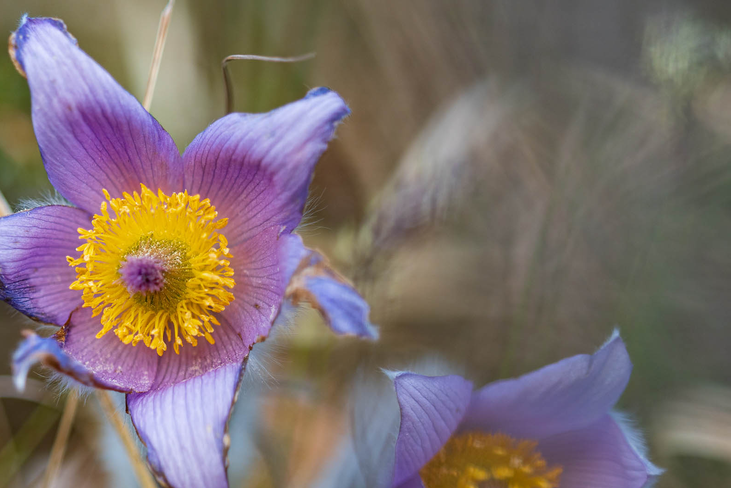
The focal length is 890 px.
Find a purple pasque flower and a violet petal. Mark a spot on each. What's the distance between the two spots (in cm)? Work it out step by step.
Purple pasque flower: pixel (154, 252), depth ≈ 10.7 cm
Violet petal: pixel (89, 122), depth ≈ 10.2 cm
Gap in the image plane ≈ 1.6 cm
Depth gap = 10.7 - 10.2 = 0.5 cm
Straight-line distance = √(gap in the image plane² + depth gap²) = √(1.6² + 0.5²) = 1.7 cm
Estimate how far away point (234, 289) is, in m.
0.109
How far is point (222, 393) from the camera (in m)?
0.095
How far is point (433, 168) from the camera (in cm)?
16.0
